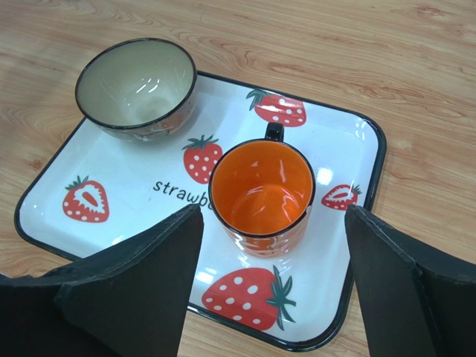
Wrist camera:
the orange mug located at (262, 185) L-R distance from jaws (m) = 0.013 to the left
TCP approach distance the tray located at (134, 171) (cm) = 15.8
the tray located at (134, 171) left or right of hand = left
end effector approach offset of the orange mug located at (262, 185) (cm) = 13.0
